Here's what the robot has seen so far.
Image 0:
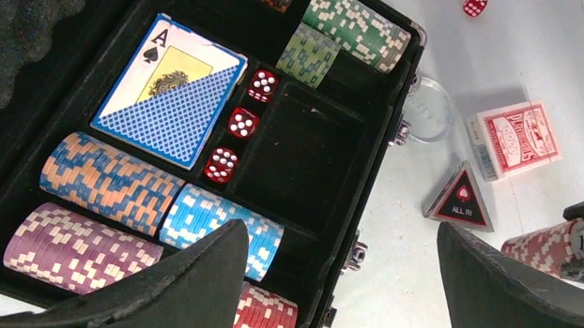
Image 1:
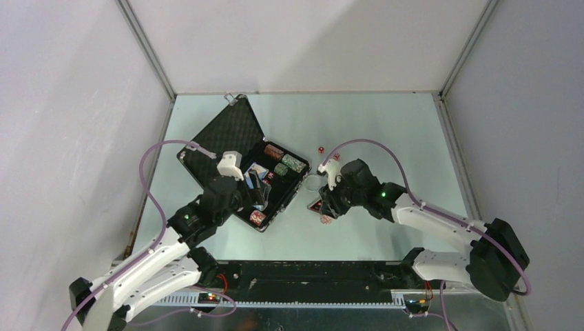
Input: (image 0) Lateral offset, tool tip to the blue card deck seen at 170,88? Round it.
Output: 0.11 m left
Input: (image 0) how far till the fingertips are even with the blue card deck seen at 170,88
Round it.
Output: 0.14 m
